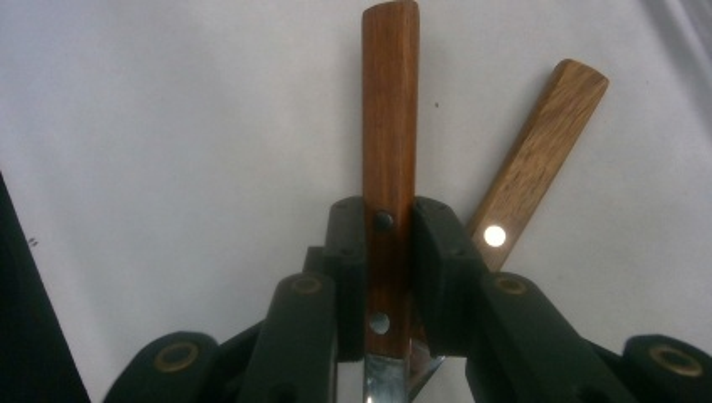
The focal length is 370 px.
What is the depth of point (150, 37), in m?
0.125
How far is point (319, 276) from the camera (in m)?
0.071
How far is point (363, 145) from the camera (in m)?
0.090
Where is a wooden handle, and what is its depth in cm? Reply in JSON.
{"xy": [575, 89], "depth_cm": 11.1}
